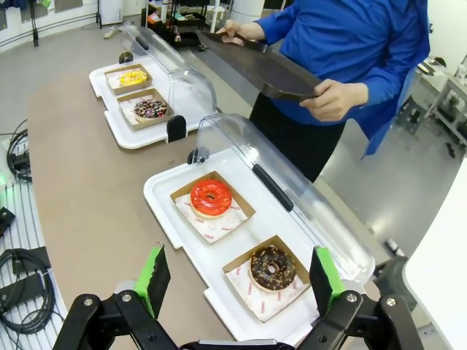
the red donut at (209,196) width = 88 millimetres
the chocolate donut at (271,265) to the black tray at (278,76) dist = 449 millimetres
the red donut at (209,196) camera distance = 582 millimetres
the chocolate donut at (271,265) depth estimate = 497 millimetres
